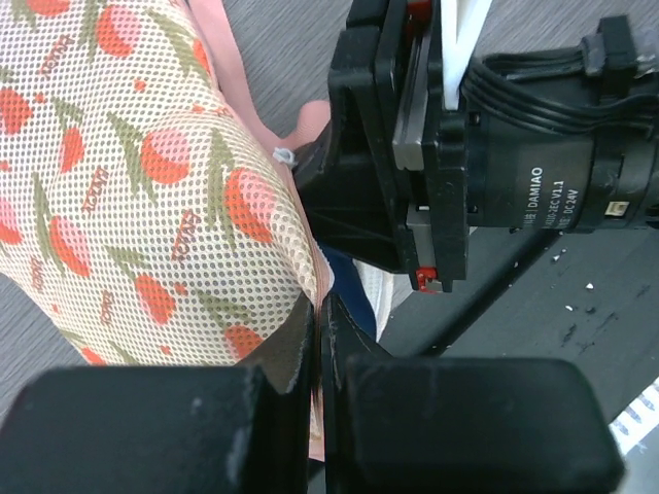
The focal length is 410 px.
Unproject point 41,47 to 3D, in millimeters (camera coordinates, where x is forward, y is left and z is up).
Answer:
(194, 140, 98)

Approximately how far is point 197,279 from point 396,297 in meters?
0.131

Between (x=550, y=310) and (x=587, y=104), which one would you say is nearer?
(x=587, y=104)

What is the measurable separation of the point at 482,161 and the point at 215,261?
0.335ft

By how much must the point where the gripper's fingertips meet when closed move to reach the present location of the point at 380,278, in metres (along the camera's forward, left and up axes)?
(0.070, -0.030, 0.002)

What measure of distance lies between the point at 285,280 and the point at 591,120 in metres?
0.106

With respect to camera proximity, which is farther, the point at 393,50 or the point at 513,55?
the point at 513,55

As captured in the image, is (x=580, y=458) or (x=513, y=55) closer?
(x=580, y=458)

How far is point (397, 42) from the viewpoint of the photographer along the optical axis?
0.322 ft

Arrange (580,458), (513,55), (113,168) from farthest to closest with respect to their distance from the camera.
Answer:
(113,168), (513,55), (580,458)

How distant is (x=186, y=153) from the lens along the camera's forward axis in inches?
6.33

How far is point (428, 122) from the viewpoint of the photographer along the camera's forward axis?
0.091m

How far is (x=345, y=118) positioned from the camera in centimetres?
11.2

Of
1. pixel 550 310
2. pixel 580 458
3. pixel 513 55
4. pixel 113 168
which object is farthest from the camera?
pixel 550 310

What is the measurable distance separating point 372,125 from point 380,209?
5.6cm

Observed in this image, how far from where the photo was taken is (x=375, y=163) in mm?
117

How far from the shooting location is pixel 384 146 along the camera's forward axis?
110mm

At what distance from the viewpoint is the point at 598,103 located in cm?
10.5

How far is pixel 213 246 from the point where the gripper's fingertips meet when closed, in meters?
0.046

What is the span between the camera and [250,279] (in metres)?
0.154

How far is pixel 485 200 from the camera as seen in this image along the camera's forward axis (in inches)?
4.76

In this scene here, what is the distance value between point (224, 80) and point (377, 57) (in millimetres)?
138

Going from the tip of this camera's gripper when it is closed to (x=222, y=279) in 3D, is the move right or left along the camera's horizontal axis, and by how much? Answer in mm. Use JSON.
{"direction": "left", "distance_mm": 39}

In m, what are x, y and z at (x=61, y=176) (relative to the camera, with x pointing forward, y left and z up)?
(0.188, 0.126, 0.034)

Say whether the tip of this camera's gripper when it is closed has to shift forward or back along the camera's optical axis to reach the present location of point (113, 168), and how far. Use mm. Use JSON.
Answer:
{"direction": "forward", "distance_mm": 26}

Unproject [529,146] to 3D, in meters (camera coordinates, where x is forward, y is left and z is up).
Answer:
(0.110, -0.055, 0.028)

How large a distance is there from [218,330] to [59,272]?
96 mm
